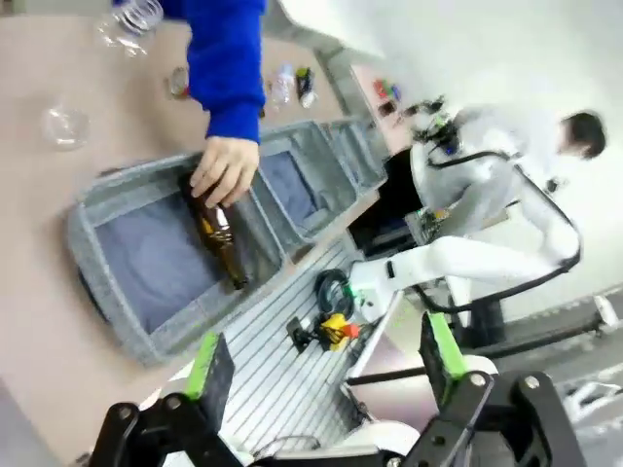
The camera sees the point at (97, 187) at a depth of 350 mm.
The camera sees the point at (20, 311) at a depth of 286 mm.
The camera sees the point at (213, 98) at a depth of 461 mm.
